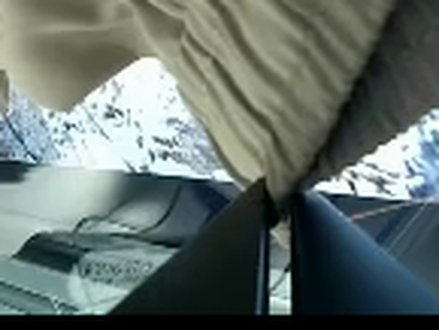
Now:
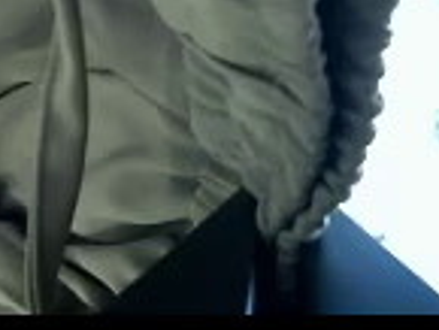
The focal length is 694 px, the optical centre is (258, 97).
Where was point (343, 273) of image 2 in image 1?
on the gripper
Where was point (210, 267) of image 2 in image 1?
on the gripper
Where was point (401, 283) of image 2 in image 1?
on the gripper
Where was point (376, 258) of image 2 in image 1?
on the gripper
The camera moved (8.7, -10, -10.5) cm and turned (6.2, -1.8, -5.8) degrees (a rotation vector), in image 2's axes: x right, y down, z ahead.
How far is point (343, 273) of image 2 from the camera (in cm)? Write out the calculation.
In image 1: it moves with the camera, so can't triangulate
Depth by eye ~ 11.1 cm
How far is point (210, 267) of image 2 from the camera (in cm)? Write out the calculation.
In image 1: it moves with the camera, so can't triangulate
Depth by eye ~ 11.6 cm
